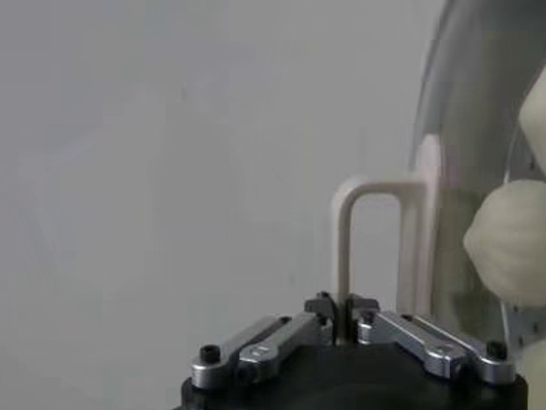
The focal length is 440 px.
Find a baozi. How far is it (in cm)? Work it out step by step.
Location: (519, 235)
Endpoints: (519, 181), (519, 305)
Size in the image = 305 − 181 = 124 px
Real size ≈ 7.8 cm
Distance = focal length × real size ÷ size in the image = 440 × 7.8 ÷ 124 = 27.7 cm
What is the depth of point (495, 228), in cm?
26.3
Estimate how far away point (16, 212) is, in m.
0.546
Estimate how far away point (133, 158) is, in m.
0.539
